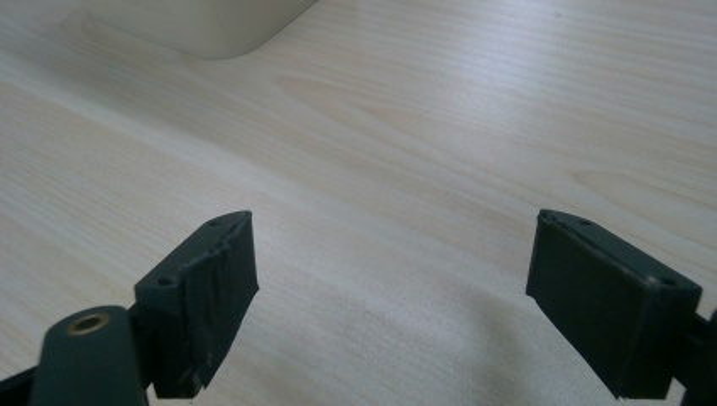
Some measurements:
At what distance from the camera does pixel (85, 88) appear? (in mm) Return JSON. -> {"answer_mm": 196}
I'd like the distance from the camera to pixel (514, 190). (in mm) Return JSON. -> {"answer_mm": 145}
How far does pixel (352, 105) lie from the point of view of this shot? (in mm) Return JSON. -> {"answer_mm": 177}
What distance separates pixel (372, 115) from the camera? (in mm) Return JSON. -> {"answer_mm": 172}
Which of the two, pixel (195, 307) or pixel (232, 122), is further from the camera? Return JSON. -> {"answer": "pixel (232, 122)"}
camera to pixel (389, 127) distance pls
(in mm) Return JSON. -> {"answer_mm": 168}
